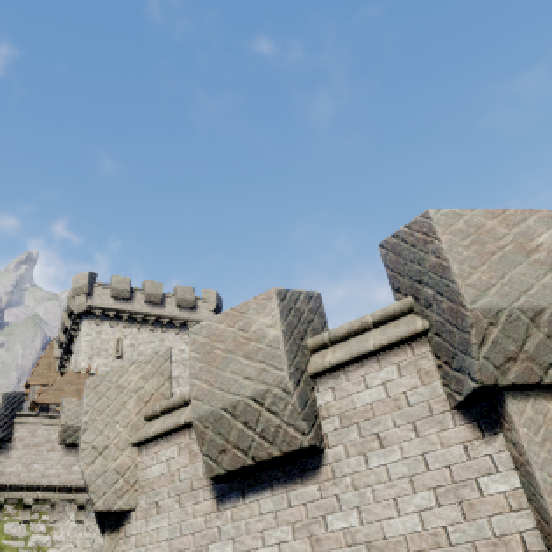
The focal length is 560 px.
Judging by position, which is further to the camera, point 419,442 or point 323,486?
point 323,486

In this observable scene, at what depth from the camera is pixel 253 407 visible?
603cm

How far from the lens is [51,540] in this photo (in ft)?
66.7

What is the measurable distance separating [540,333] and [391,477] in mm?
1846

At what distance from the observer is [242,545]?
5960 millimetres

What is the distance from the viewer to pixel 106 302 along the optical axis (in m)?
40.4

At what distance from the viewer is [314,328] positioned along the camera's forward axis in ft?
22.8

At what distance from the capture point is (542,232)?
5.78 meters

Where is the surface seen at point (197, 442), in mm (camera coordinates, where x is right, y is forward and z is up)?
(-994, 6885, -2061)

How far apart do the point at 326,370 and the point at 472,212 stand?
86.7 inches

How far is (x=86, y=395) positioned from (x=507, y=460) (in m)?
5.32

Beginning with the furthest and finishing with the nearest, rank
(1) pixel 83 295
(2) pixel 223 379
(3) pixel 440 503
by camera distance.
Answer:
(1) pixel 83 295 > (2) pixel 223 379 > (3) pixel 440 503

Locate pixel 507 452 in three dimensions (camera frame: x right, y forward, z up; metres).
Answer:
(1.89, 4.95, -1.48)

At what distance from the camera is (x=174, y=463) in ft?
22.8

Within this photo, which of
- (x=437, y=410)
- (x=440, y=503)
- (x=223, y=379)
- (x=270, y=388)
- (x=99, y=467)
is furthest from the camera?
(x=99, y=467)

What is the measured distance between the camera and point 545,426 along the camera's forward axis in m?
4.89

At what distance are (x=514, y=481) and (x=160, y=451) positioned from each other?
4.17 meters

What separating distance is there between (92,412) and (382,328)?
4.13m

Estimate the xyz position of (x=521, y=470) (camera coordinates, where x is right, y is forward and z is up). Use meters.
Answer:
(1.93, 4.80, -1.57)

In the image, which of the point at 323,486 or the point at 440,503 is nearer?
the point at 440,503

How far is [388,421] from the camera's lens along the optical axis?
18.5ft

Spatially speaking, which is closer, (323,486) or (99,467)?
(323,486)

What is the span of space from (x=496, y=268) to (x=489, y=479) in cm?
182
